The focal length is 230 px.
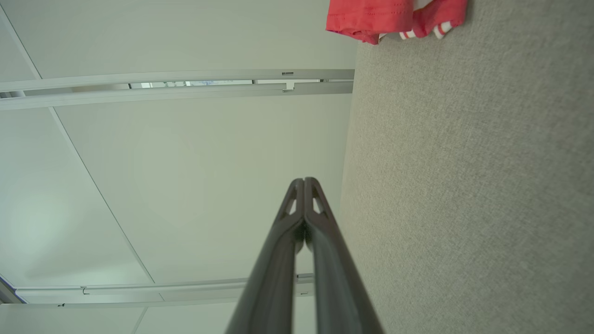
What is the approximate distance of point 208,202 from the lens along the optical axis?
0.941 metres

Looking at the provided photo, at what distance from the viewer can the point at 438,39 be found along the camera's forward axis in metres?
0.182

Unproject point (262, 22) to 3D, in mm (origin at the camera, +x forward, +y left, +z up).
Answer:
(636, 93, 401)

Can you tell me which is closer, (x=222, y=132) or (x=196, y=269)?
(x=222, y=132)

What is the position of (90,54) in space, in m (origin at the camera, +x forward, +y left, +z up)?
(0.641, 0.598, 0.322)

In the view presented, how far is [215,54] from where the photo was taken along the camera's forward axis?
0.670m

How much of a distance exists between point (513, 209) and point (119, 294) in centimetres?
168.4

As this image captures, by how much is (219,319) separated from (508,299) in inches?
53.35

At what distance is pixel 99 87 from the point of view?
0.686 meters

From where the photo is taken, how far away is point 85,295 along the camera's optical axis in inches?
47.55

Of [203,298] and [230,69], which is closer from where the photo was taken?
[230,69]

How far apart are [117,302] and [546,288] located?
5.759ft

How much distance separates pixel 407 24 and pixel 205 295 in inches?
58.32

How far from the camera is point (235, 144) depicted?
81.7 centimetres

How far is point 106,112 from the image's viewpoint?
724 millimetres

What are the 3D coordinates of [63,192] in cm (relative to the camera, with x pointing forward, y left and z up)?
(86.7, 91.6, -10.8)

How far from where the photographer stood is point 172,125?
0.763 metres

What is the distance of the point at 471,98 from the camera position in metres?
0.155

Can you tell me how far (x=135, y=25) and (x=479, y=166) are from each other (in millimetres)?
826

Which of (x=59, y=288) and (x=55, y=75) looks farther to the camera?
(x=59, y=288)

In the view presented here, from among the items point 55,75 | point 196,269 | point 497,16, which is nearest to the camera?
point 497,16

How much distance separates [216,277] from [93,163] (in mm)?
784

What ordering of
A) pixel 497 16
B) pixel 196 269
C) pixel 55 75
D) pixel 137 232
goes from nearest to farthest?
pixel 497 16 < pixel 55 75 < pixel 137 232 < pixel 196 269
